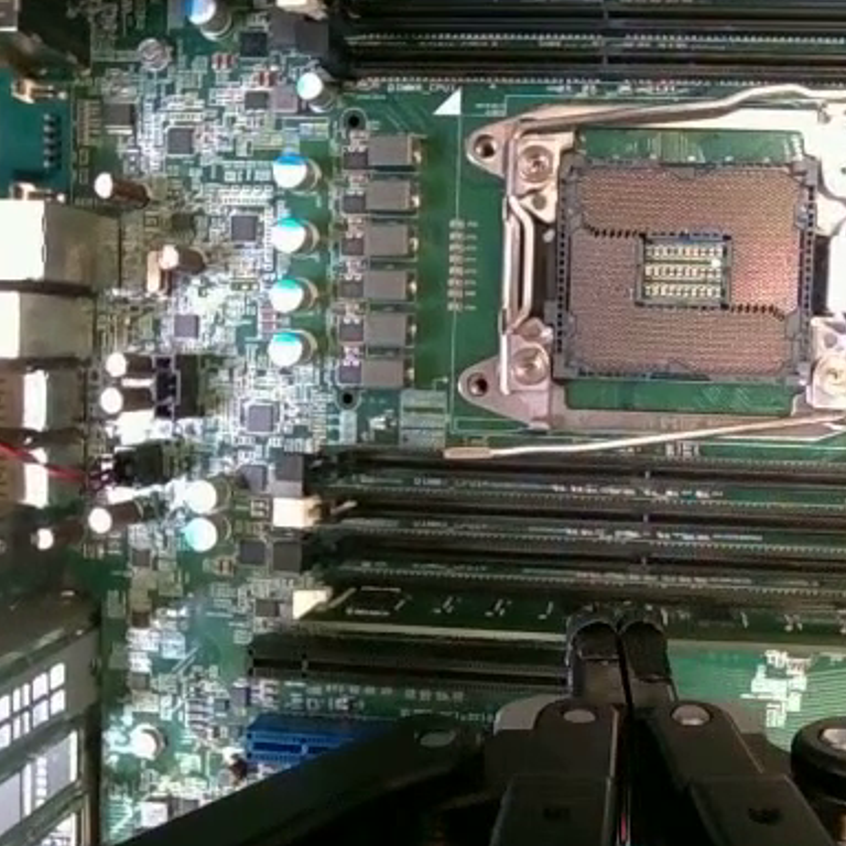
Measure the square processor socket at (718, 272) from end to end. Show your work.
Real size ~ 5.7 cm
Endpoints: (558, 267), (807, 276)
Apparent size = sqrt((807 - 558)**2 + (276 - 267)**2) = 249 px
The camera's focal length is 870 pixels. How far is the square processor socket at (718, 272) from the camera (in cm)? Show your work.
Depth = focal length * real size / apparent size = 870 * 5.7 / 249 = 19.9 cm
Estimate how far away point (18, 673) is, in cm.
18.8
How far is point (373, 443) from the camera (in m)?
0.209
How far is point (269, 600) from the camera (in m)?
0.213
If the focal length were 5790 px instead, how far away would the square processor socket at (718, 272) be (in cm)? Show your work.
Depth = focal length * real size / apparent size = 5790 * 5.7 / 249 = 132.5 cm
